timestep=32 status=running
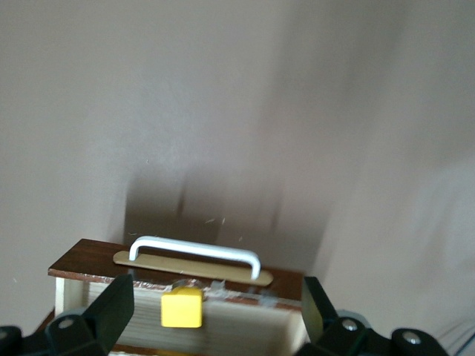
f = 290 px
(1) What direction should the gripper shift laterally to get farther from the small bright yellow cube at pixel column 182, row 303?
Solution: right
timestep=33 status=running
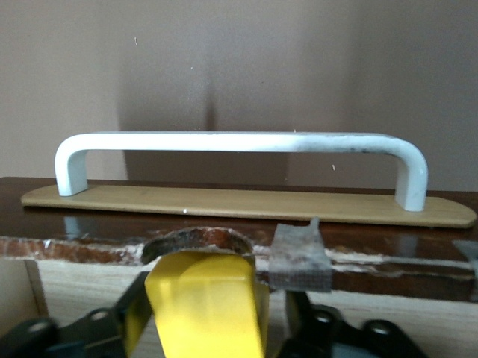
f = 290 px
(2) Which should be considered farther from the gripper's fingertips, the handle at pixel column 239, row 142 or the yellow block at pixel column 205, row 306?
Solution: handle
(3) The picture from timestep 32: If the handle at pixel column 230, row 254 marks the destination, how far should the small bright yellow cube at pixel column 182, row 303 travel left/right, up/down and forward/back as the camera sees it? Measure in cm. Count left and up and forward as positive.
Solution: -6.1, +6.3, +0.2
